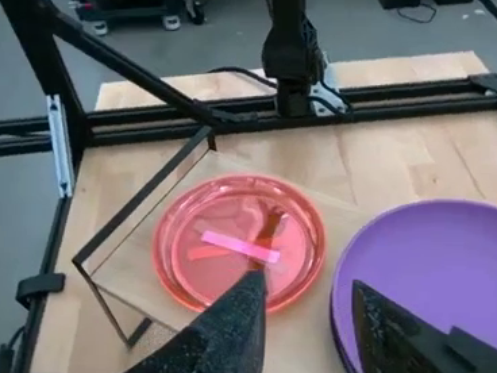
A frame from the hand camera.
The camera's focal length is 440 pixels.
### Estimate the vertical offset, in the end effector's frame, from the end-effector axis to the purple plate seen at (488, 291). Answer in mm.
115 down

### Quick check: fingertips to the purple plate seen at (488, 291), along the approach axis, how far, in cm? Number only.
19.0

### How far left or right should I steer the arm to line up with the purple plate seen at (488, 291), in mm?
161 to the right

